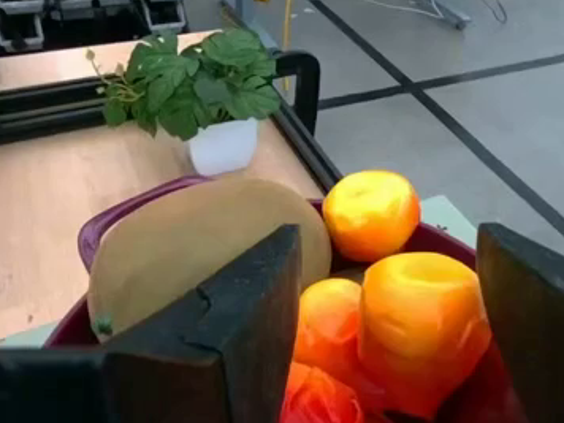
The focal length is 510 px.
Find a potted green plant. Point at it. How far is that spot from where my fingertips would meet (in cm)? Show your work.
Where the fingertips would meet: pixel (388, 244), depth ≈ 10.9 cm
Potted green plant: pixel (194, 91), depth ≈ 43.1 cm
Ahead = object depth - fingertip depth = 43.1 - 10.9 = 32.2 cm
Right of the fingertips ≈ -13.2 cm
Down from the fingertips ≈ -7.4 cm
Total distance = √(ahead² + right² + down²) = √(32.2² + (-13.2)² + (-7.4)²) = 35.6 cm
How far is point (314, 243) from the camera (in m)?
0.140
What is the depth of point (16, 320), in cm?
37.4
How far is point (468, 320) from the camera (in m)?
0.108
